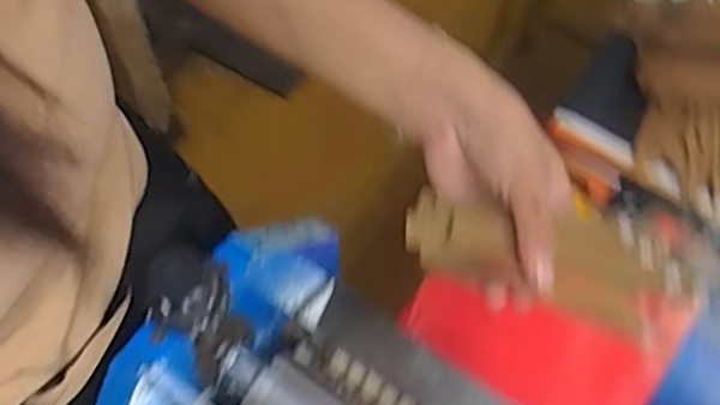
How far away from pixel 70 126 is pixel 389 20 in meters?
0.197

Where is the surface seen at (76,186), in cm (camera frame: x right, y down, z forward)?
(-11.4, -0.7, 29.2)

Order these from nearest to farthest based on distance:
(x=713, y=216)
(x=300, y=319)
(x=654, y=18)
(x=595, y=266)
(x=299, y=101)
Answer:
(x=595, y=266)
(x=300, y=319)
(x=713, y=216)
(x=654, y=18)
(x=299, y=101)

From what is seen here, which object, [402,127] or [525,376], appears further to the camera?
[525,376]

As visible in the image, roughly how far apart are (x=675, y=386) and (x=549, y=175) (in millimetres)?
322

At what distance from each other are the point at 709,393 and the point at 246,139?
4.257 ft

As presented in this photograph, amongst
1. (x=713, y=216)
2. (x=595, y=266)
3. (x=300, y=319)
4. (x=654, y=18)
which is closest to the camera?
(x=595, y=266)

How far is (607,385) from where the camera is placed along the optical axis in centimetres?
63.3

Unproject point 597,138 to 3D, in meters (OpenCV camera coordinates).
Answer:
(0.233, -0.063, 0.713)

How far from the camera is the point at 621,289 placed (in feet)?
1.273

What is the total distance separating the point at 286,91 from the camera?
167.4 cm

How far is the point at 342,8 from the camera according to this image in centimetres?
40.9

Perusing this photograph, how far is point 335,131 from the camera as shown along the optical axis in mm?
1660

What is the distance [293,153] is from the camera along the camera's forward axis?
1705 mm

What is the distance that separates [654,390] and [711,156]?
242 mm

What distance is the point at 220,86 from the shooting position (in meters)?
1.714

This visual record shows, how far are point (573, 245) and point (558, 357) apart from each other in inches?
11.72

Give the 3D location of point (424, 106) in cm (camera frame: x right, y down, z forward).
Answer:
(3.5, -5.3, 40.0)

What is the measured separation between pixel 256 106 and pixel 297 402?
4.519 ft

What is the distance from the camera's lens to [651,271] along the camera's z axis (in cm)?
38.1

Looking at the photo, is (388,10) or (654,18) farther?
(654,18)

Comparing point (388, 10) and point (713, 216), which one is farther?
point (713, 216)

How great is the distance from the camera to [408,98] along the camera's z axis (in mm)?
404
